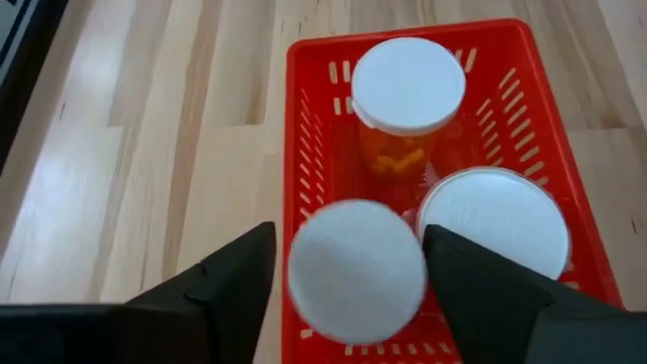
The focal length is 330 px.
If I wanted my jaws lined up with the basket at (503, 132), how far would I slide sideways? Right 77 millimeters
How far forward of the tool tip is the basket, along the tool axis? Approx. 62 millimeters
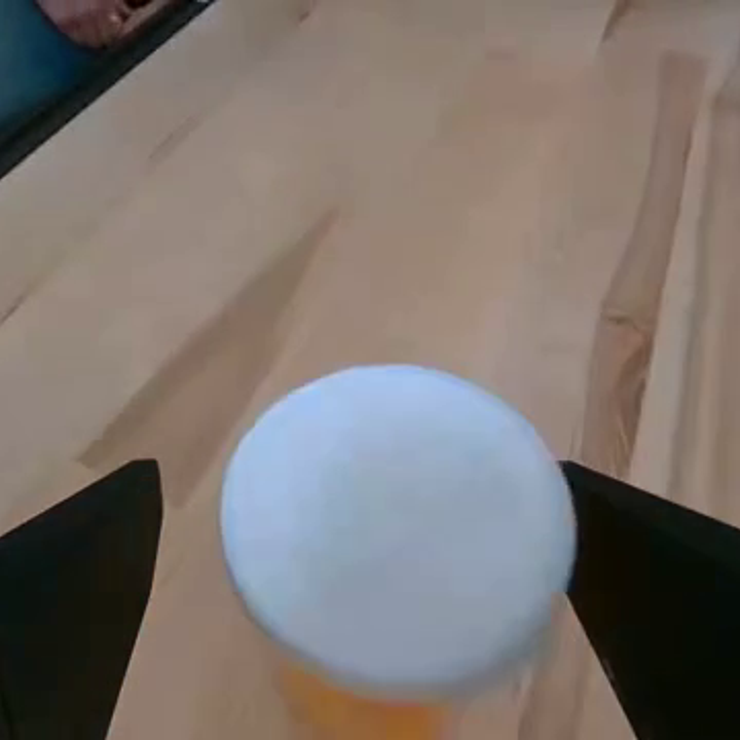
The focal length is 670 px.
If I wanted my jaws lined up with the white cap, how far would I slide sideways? Right 2 millimeters
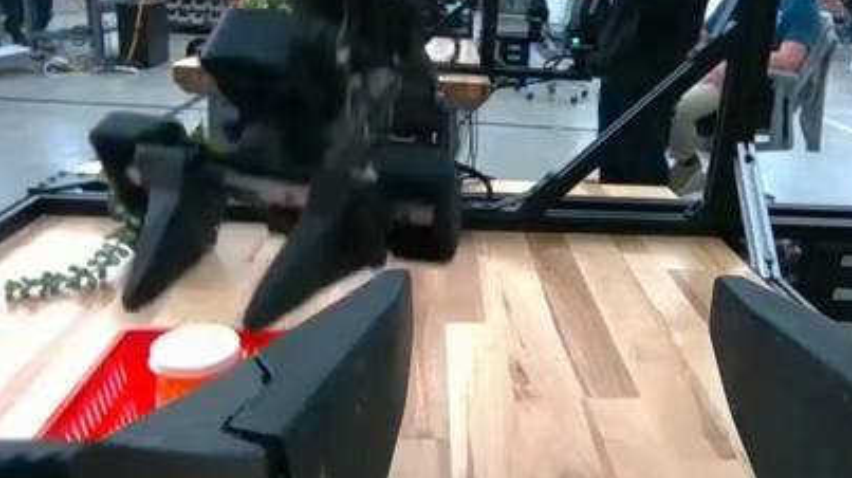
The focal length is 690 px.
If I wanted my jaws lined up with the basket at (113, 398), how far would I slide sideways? Left 227 millimeters
